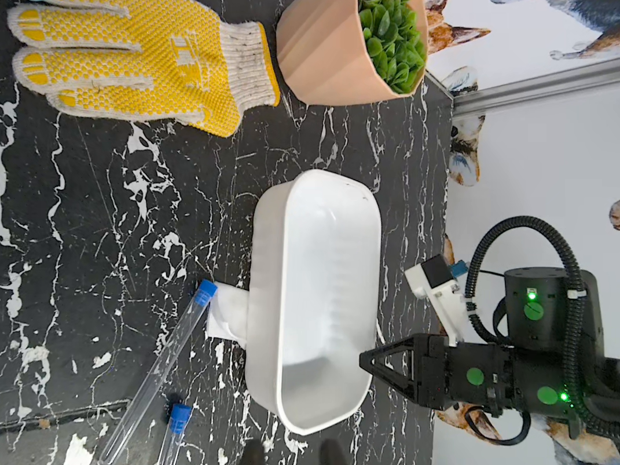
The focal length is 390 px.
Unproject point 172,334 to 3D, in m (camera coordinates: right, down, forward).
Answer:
(-0.124, 0.086, 0.341)

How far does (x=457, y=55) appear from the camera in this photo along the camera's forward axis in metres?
0.704

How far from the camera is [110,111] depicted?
29.7 centimetres

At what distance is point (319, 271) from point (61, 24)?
1.118 feet

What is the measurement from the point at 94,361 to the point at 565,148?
2.673ft

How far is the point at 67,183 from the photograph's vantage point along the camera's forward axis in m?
0.280

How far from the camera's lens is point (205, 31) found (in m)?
0.358

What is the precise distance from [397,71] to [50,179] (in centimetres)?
32.5

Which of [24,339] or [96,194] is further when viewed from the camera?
[96,194]

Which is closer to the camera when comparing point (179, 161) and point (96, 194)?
point (96, 194)

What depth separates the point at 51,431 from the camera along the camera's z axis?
0.272m

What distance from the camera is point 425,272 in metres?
0.421

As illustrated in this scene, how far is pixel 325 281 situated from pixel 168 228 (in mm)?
220

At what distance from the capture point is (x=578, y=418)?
0.321 metres

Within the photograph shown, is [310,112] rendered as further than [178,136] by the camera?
Yes

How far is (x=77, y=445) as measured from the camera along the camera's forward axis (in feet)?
0.934

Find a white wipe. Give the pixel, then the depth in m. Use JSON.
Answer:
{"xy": [228, 317], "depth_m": 0.382}

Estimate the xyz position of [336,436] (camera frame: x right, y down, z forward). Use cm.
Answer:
(3.4, 25.8, 52.0)
